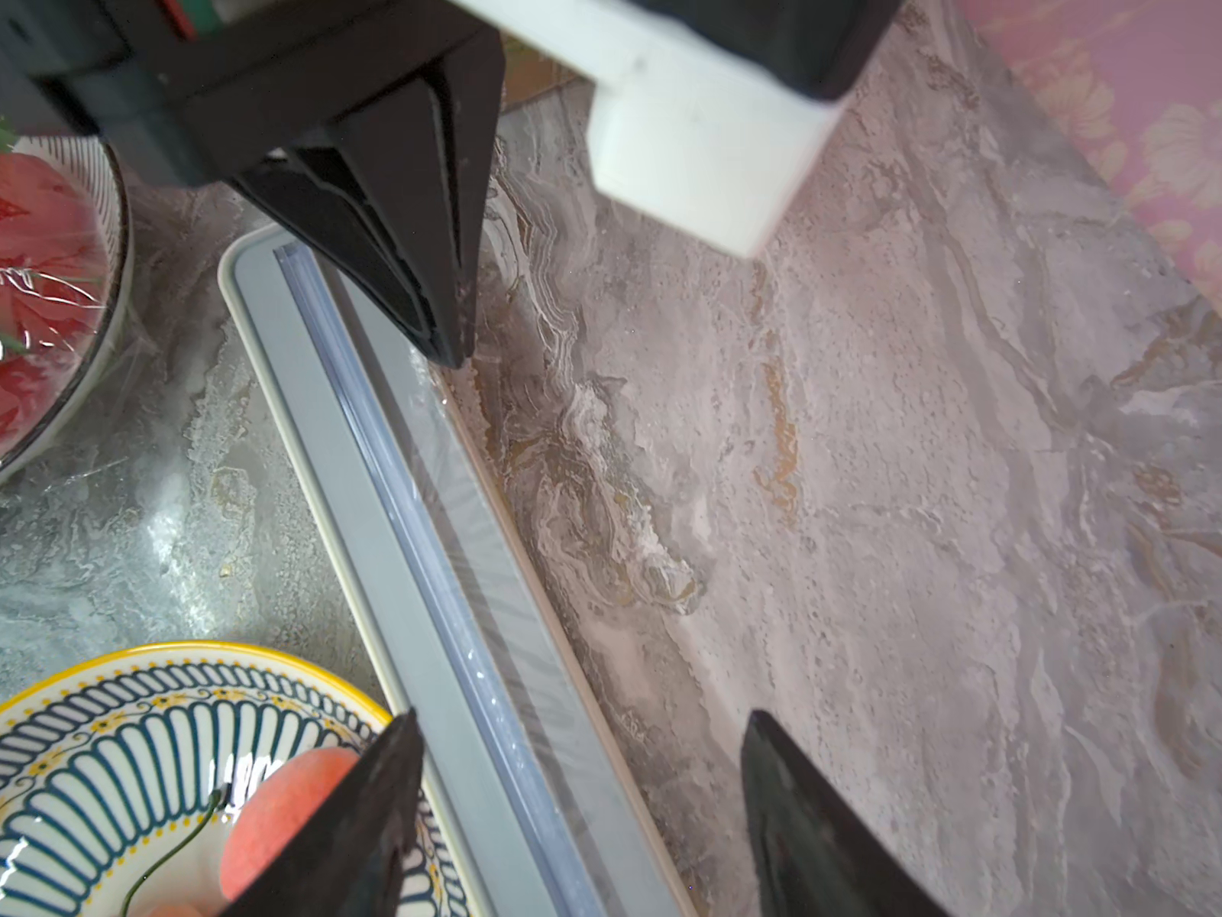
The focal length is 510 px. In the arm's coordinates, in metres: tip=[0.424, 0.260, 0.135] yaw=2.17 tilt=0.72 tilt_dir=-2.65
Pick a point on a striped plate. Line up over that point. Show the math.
Striped plate: at (37, 816)
Going straight down, the gripper lands at: (559, 687)
Offset right in the image ~ -0.179 m
Offset up in the image ~ -0.046 m
Image right, in the arm's axes = (cos(yaw), sin(yaw)) = (cos(2.17), sin(2.17)) = (-0.564, 0.826)
Image up, in the arm's axes = (-sin(yaw), cos(yaw)) = (-0.826, -0.564)
Move = offset right * image right + offset up * image up = -0.179 * (-0.564, 0.826) + (-0.046) * (-0.826, -0.564) = (0.139, -0.122) m
New position = tip + move = (0.424, 0.260) + (0.139, -0.122) = (0.563, 0.138) m
Distance to move = sqrt(0.139**2 + (-0.122)**2) = 0.185 m
Lined up before moving (within 0.02 m)? 0.185 >= 0.02, so no
